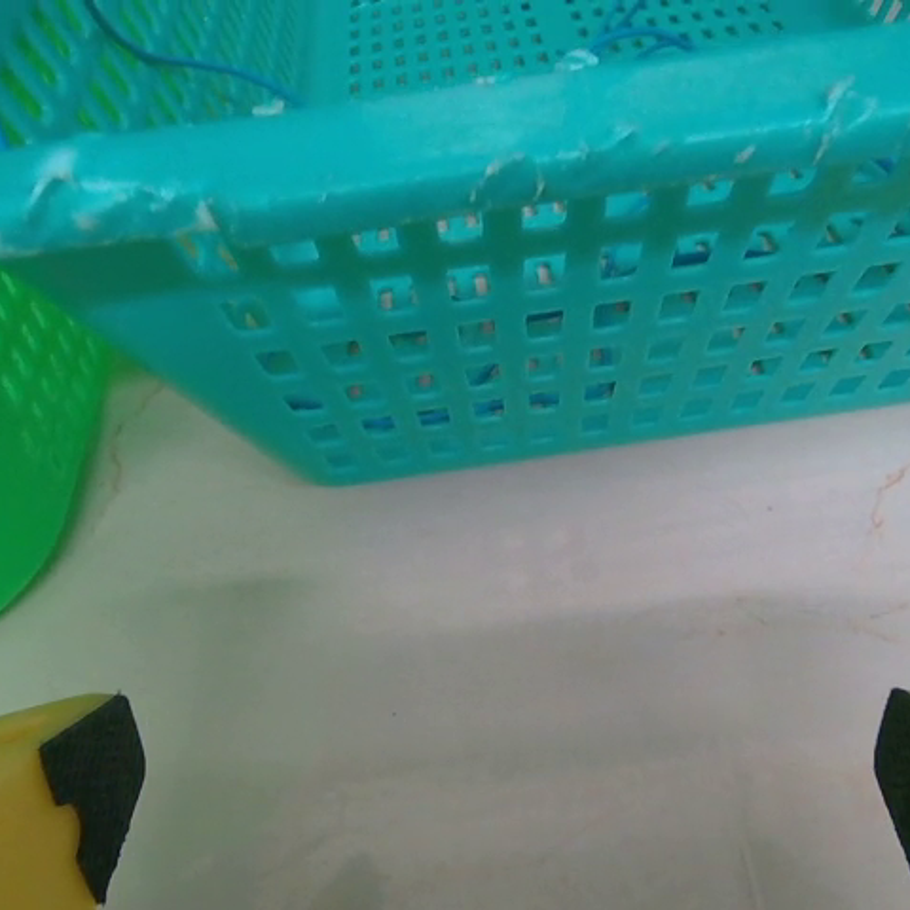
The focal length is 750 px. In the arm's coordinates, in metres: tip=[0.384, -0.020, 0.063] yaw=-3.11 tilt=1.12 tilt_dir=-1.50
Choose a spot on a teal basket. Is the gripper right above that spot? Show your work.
Teal basket: pixel (505, 247)
Going straight down, the gripper lands at: (533, 819)
Error right in the picture ≈ 0.005 m (as if seen from straight overhead; perspective puts the point's pixel left of the landing spot)
Error up in the picture ≈ 0.049 m
Picture right, in the arm's axes = (cos(yaw), sin(yaw)) = (cos(-3.11), sin(-3.11)) = (-1.000, -0.032)
Picture up, in the arm's axes = (-sin(yaw), cos(yaw)) = (0.032, -1.000)
Move = error right × picture right + error up × picture up = 0.005 × (-1.000, -0.032) + 0.049 × (0.032, -1.000) = (-0.003, -0.049) m
Target = tip + move = (0.384, -0.020) + (-0.003, -0.049) = (0.381, -0.069) m
Length of the move = √((-0.003)² + (-0.049)²) = 0.049 m
Lined up (within 0.02 m)? 0.049 ≥ 0.02, so no
